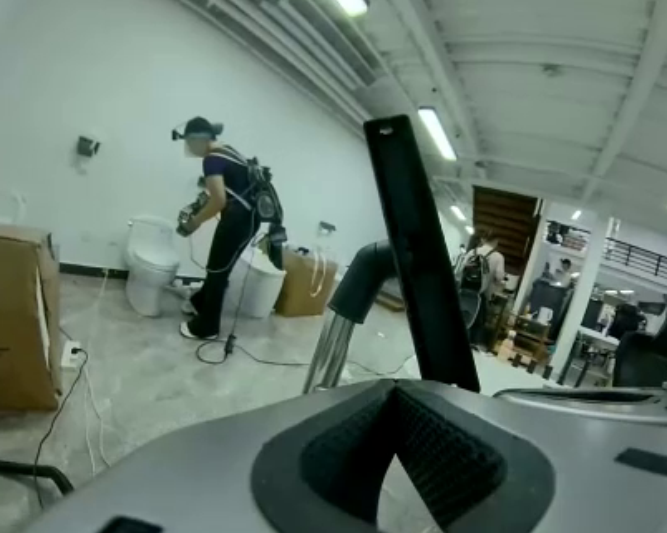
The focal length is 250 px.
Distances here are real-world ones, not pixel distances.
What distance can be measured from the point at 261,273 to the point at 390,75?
7.473 ft

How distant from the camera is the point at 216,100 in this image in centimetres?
206.4

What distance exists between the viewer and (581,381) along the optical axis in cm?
211.0

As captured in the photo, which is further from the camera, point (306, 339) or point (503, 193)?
point (503, 193)

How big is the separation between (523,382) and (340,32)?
306.4 centimetres

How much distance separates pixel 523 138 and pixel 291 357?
3.444m

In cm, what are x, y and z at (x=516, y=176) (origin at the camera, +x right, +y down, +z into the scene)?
(289.3, -147.1, 319.3)

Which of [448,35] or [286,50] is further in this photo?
[286,50]

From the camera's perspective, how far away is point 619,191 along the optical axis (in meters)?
1.931

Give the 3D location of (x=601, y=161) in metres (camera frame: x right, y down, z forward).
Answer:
(2.857, -1.169, 1.631)

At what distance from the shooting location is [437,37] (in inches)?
58.28

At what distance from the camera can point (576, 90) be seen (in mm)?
1223

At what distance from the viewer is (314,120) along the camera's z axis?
2.875 metres

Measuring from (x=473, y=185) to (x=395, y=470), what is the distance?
437.6 cm

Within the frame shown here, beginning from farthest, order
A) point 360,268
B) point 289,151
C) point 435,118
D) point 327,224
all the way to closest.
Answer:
point 327,224, point 289,151, point 435,118, point 360,268

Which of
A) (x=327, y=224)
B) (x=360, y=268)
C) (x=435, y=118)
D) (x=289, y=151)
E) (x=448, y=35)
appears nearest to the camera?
(x=360, y=268)

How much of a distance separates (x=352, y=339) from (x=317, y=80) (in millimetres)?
2764

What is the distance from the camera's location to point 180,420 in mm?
995

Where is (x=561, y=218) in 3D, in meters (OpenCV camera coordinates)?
(3.868, -0.832, 3.145)

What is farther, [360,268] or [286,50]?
[286,50]

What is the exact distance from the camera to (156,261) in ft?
5.404

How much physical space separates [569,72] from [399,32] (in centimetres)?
151.7

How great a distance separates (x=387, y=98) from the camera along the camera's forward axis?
272.6cm
